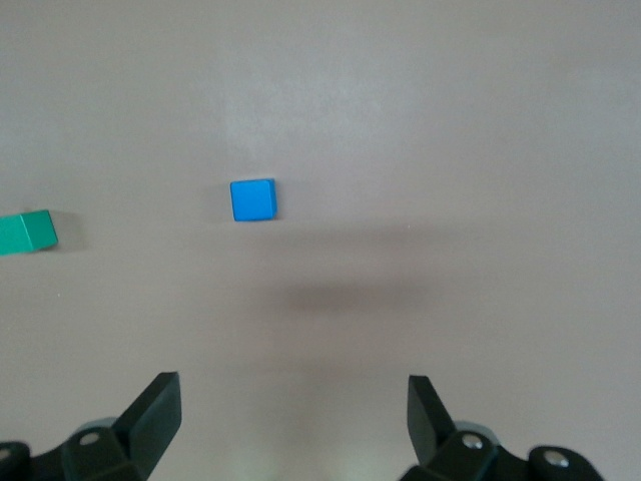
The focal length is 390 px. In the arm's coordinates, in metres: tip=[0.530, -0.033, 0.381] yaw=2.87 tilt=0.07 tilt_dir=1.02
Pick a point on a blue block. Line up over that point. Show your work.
Blue block: pixel (254, 202)
Where the gripper would land: (317, 234)
Gap right in the picture ≈ -0.077 m
Gap up in the picture ≈ 0.049 m
Picture right, in the arm's axes = (cos(yaw), sin(yaw)) = (cos(2.87), sin(2.87)) = (-0.963, 0.268)
Picture up, in the arm's axes = (-sin(yaw), cos(yaw)) = (-0.268, -0.963)
Move = gap right × picture right + gap up × picture up = -0.077 × (-0.963, 0.268) + 0.049 × (-0.268, -0.963) = (0.061, -0.068) m
Target = tip + move = (0.530, -0.033) + (0.061, -0.068) = (0.591, -0.101) m
Length of the move = √(0.061² + (-0.068)²) = 0.091 m
Lined up to begin with (within 0.02 m)? 0.091 ≥ 0.02, so no
